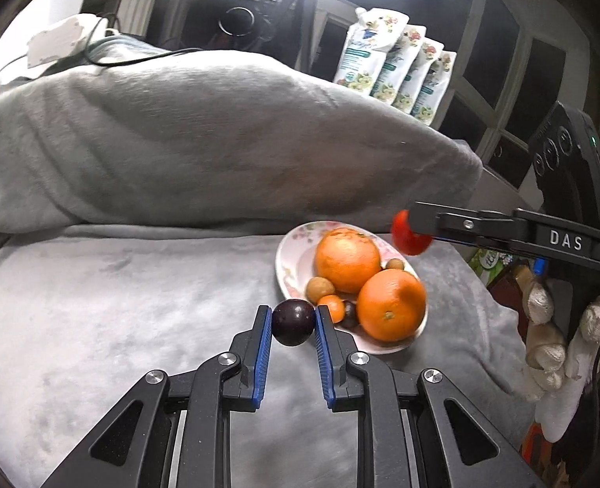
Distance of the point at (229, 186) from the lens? 236 millimeters
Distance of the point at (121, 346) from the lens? 143 millimeters
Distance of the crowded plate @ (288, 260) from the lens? 245 millimeters
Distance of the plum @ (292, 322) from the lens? 119 millimeters
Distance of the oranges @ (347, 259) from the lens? 229 millimeters
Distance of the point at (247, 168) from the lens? 226 millimeters
